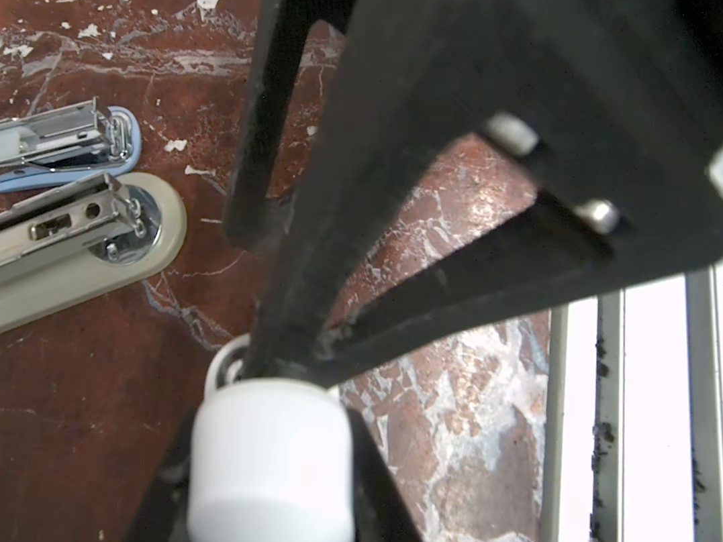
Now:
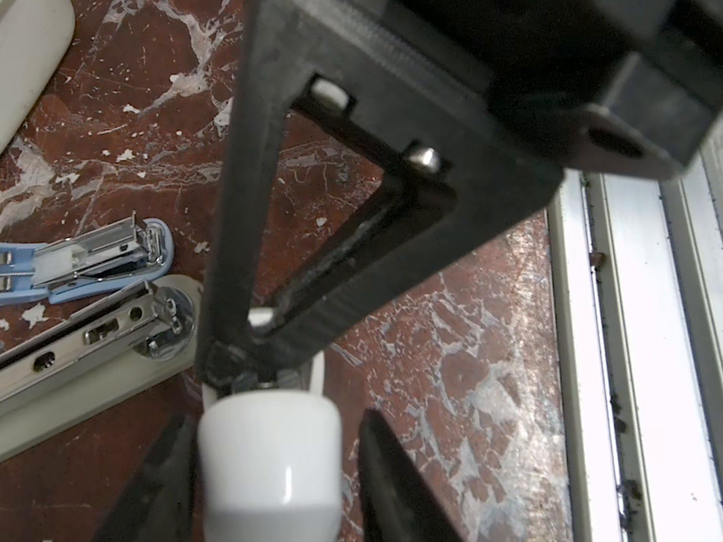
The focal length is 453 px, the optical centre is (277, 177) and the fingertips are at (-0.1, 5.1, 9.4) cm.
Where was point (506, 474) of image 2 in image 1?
[484, 409]
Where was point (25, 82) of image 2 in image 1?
out of view
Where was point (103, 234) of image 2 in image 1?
[58, 118]
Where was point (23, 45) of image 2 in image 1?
out of view
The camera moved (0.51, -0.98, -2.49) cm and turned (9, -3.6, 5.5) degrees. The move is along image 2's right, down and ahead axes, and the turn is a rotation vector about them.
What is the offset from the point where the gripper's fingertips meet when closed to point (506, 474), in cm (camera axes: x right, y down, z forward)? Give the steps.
Match in image 1: (484, 409)
Lens distortion: small
With the camera's turn undone = (484, 409) rotated by (-9, 3.6, -5.5) degrees = (571, 492)
Shift in x = 571 - 506 = 65 px
Pixels from centre = 571 - 277 = 294 px
Depth = (focal length * move right - pixels from centre * move ahead) / shift = (453 * 0.51 - 294 * (-2.49)) / 65 = (231.03 - (-732.06)) / 65 = 963.09 / 65 = 14.8 cm
Right of the camera ~ 7.5 cm
Down from the camera ~ 9.1 cm
From the fingertips = (right, down, depth) - fingertips = (7.5, 9.1, 14.8) - (-0.1, 5.1, 9.4) = (7.6, 4.0, 5.4) cm
Would the fingertips close on that exact spot? no
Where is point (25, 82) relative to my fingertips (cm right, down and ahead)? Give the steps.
Match in image 1: out of view, so can't triangulate
Estimated depth ~ 24.2 cm
Right of the camera ~ -13.5 cm
Down from the camera ~ -4.8 cm
From the fingertips = (right, down, depth) - fingertips = (-13.5, -4.8, 24.2) - (-0.1, 5.1, 9.4) = (-13.4, -9.9, 14.8) cm
Would the fingertips close on that exact spot? no
